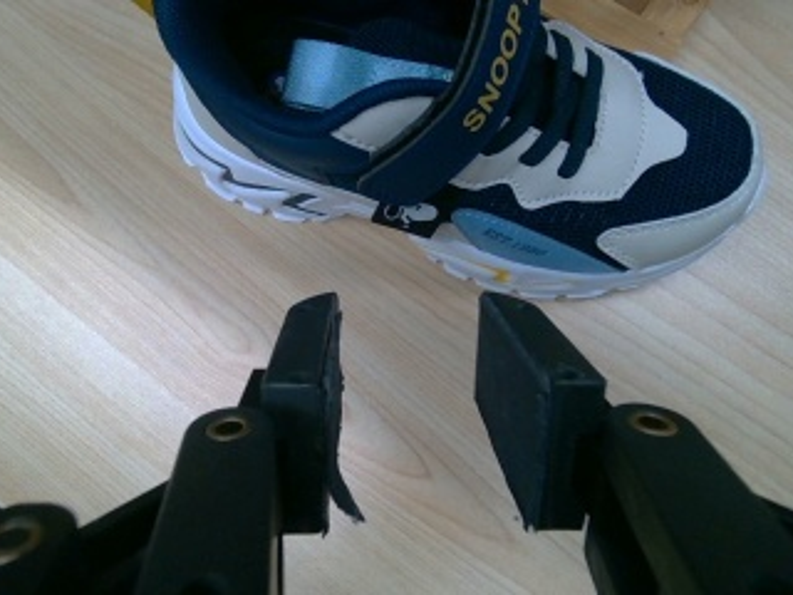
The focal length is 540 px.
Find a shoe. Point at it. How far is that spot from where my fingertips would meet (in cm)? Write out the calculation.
Where the fingertips would meet: at (408, 328), depth ~ 11.2 cm
Shoe: at (442, 117), depth ~ 14.2 cm
Ahead = object depth - fingertip depth = 14.2 - 11.2 = 3.0 cm
Right of the fingertips ~ 1.1 cm
Down from the fingertips ~ -5.4 cm
Distance = sqrt(ahead**2 + right**2 + down**2) = sqrt(3.0**2 + 1.1**2 + (-5.4)**2) = 6.3 cm
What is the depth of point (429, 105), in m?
0.14
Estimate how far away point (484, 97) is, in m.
0.14
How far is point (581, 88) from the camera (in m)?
0.17
